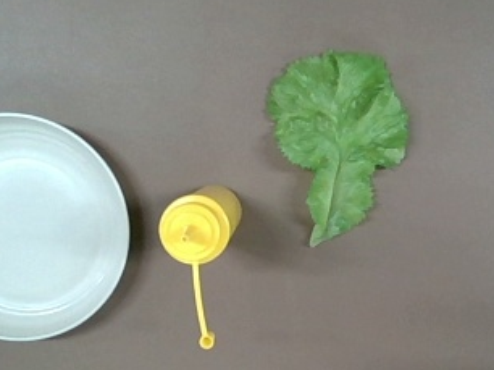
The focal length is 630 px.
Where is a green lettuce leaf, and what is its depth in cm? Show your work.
Location: (336, 112)
Edges: (318, 55), (368, 210)
Size in pixels = sqrt((368 - 318)**2 + (210 - 55)**2) = 163 px
Actual size ~ 14.1 cm
Distance from the camera = focal length * actual size / size in pixels = 630 * 14.1 / 163 = 54.5 cm
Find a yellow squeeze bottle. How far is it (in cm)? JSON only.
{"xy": [200, 220], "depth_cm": 40.9}
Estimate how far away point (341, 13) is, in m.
0.538
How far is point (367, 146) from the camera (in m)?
0.540
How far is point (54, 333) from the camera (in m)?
0.542
